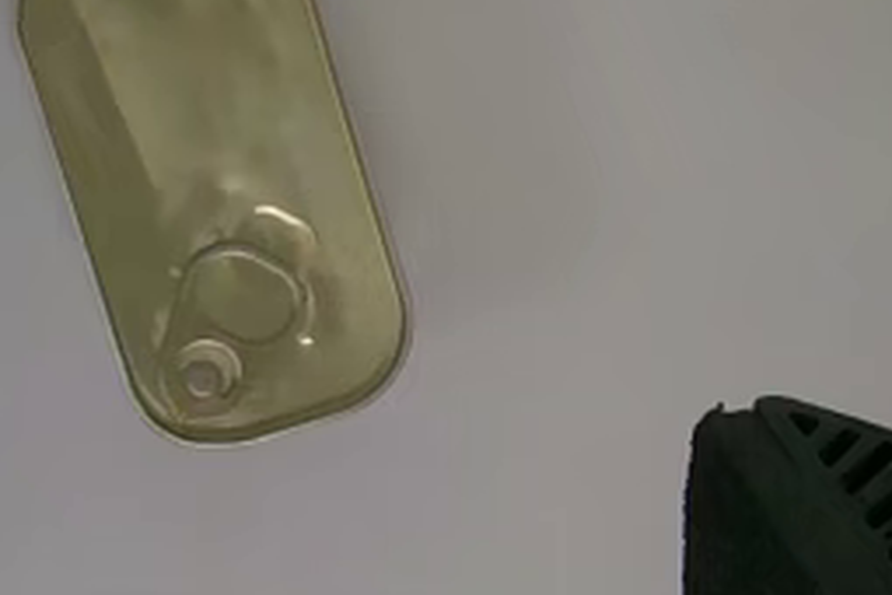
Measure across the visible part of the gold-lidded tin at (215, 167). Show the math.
True size ≈ 5.3 cm
Edge pixels: (75, 212), (348, 125)
Apparent size = √((348 − 75)² + (212 − 125)²) = 287 px
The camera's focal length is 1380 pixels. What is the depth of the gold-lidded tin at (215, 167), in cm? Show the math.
Depth = focal length × true size ÷ apparent size = 1380 × 5.3 ÷ 287 = 25.5 cm
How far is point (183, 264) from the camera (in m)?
0.26
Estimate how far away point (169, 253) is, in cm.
25.6
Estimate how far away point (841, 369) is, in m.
0.33
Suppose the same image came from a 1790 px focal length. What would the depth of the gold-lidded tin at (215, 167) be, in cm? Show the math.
Depth = focal length × true size ÷ apparent size = 1790 × 5.3 ÷ 287 = 33.1 cm
